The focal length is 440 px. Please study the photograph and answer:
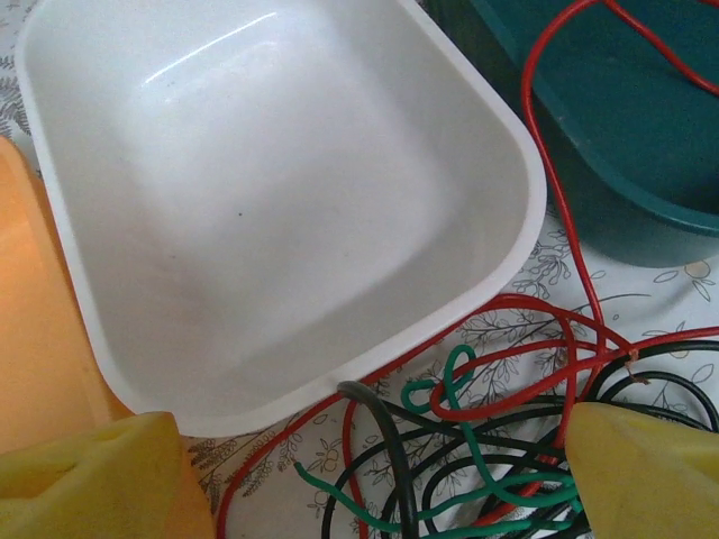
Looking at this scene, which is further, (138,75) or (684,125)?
(138,75)

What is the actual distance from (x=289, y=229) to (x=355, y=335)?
0.064 m

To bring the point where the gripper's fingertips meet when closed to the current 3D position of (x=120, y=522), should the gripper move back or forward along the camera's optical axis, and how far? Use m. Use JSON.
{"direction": "back", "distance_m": 0.021}

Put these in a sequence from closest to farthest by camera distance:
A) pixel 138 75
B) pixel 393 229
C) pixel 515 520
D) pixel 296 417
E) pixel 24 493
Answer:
pixel 24 493 → pixel 515 520 → pixel 296 417 → pixel 393 229 → pixel 138 75

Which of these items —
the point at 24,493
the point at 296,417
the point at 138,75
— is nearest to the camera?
the point at 24,493

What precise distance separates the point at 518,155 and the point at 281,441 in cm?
14.8

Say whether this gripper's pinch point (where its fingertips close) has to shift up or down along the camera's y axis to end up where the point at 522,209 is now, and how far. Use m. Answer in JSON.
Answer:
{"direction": "up", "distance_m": 0.054}

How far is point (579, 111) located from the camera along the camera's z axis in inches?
8.58

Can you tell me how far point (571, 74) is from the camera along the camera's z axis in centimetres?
22.6

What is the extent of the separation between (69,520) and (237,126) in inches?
8.70

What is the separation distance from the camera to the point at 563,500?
15.1cm

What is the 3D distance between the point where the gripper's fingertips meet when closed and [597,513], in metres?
0.045

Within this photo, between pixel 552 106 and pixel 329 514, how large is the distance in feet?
0.569

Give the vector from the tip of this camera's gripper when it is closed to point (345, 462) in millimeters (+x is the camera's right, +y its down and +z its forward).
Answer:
(-9, 44, 85)

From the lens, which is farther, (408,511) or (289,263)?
(289,263)

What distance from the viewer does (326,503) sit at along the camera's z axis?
0.580 ft

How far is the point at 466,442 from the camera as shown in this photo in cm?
17.6

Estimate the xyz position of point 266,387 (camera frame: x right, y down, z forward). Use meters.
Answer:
(-0.043, 0.053, 0.195)

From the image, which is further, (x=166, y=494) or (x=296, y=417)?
(x=296, y=417)

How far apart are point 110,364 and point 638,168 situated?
234 millimetres

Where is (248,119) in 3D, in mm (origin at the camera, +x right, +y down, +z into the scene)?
(-65, -85, 247)

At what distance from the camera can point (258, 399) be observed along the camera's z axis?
19.3 cm

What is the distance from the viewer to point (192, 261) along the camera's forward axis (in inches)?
8.70

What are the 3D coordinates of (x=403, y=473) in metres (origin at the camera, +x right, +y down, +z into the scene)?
(0.007, 0.037, 0.080)

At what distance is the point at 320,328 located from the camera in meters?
0.201

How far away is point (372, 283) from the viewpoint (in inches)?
8.02

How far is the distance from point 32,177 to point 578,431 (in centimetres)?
21.0
